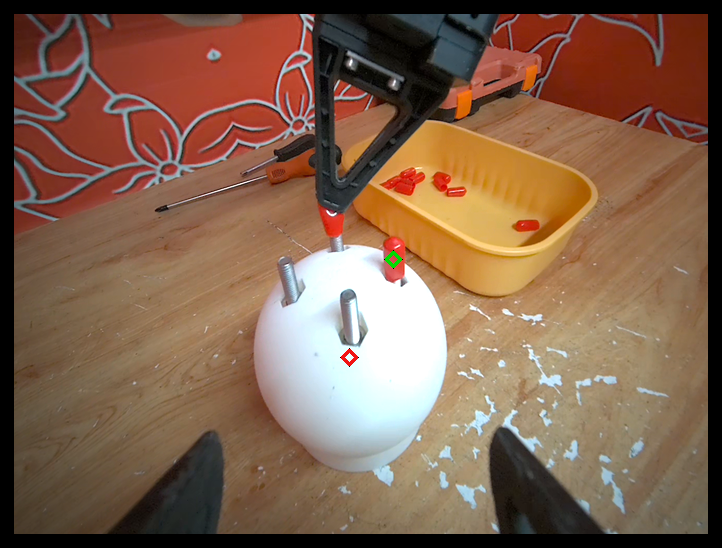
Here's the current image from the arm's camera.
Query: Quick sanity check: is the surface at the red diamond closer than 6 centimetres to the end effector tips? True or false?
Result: false
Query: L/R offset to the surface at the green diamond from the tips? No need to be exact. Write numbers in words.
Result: right two centimetres
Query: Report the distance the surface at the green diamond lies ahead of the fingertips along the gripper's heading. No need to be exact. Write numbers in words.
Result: ten centimetres
